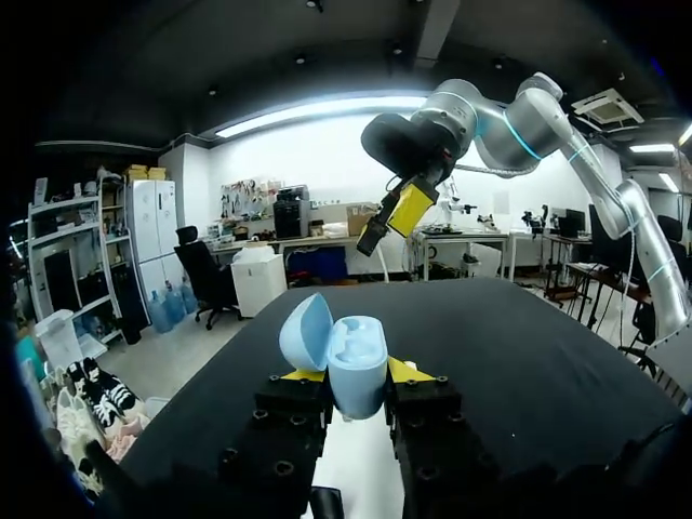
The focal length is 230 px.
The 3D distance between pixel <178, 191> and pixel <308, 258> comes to 237.7 cm.
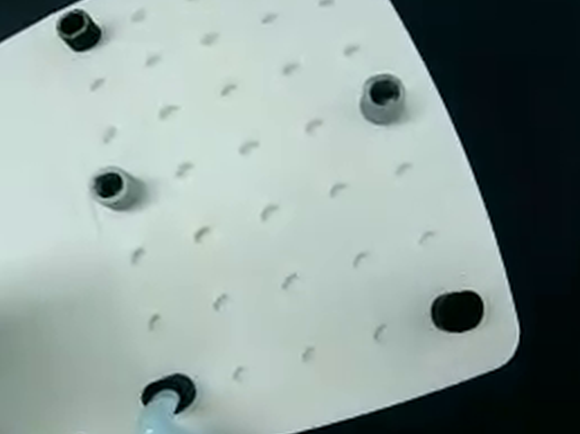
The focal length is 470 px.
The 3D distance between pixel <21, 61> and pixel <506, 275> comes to 17.8 cm.
